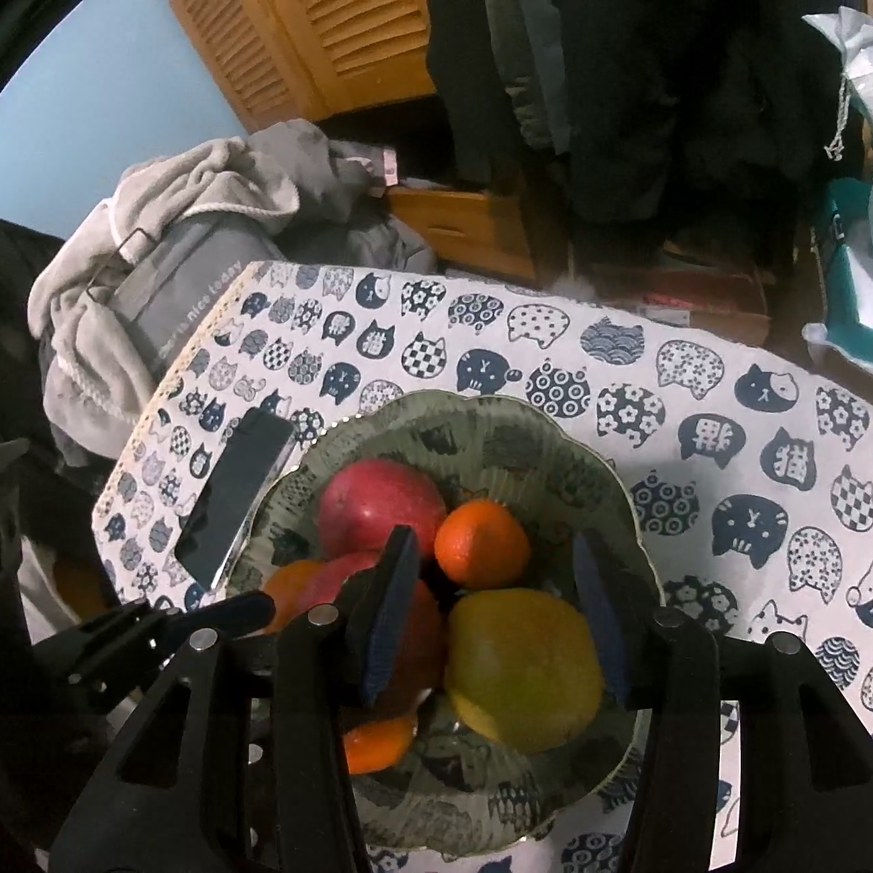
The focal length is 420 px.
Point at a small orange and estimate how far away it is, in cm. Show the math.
Position in the image: (483, 544)
Endpoints: (447, 577), (517, 519)
Size in pixels = √((517 − 447)² + (577 − 519)²) = 91 px
True size ≈ 4.4 cm
Distance = focal length × true size / size in pixels = 420 × 4.4 / 91 = 20.3 cm
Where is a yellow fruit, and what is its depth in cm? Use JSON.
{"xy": [523, 669], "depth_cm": 13.5}
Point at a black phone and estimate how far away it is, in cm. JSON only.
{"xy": [234, 497], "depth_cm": 29.3}
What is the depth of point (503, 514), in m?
0.20
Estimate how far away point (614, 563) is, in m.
0.10
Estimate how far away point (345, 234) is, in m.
0.70
